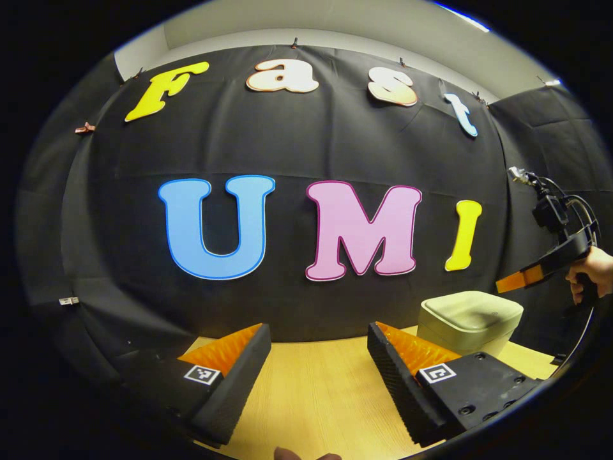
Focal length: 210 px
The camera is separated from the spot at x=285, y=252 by 20.8 inches.
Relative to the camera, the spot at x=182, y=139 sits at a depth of 18.3 inches.
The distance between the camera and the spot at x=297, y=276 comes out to 21.3 inches.
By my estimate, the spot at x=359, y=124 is 21.5 inches from the camera.
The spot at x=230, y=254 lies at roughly 19.6 inches from the camera.
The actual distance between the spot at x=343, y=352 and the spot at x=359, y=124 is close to 32.9 inches.
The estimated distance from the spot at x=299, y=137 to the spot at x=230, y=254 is 16.0 inches.
